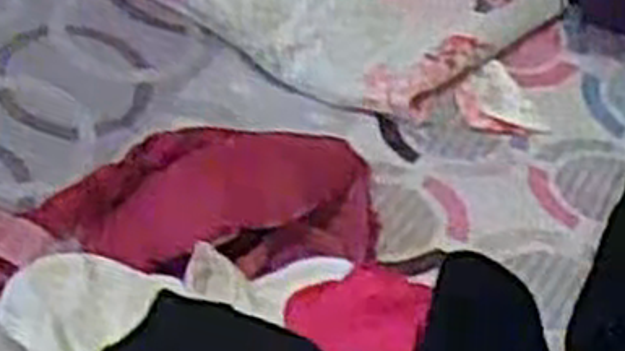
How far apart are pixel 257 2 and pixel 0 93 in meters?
0.18

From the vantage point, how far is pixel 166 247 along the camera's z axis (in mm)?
751

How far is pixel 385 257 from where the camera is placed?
30.90 inches

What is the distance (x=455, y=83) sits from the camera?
87.7cm

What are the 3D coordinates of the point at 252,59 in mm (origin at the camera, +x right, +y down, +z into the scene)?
(-42, -81, 901)

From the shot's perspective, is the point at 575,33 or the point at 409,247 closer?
the point at 409,247

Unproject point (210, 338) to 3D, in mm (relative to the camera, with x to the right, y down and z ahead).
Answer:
(-48, 77, 620)

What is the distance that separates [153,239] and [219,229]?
0.04m

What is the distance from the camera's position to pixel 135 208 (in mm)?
784

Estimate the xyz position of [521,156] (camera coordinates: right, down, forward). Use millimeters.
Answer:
(140, -12, 860)

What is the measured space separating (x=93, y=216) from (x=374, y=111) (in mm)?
198

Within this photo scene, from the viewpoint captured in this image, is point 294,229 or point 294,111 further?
point 294,111

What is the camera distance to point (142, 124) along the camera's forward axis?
2.815ft

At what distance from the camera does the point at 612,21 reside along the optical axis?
0.90m

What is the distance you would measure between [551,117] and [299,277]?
243mm

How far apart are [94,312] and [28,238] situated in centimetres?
9.2

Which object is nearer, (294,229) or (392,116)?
(294,229)

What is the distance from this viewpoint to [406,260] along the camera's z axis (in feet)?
2.56

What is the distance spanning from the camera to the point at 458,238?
0.81 metres

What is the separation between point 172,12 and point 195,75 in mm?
54

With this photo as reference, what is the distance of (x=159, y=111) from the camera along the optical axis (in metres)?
0.87
